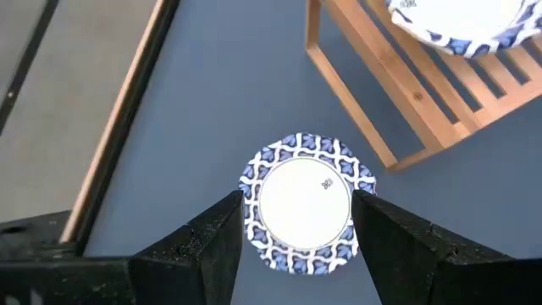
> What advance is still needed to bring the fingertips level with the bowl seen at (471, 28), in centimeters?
Roughly 21 centimeters
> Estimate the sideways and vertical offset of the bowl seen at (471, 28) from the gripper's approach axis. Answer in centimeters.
Right: 19 centimeters; up: 8 centimeters
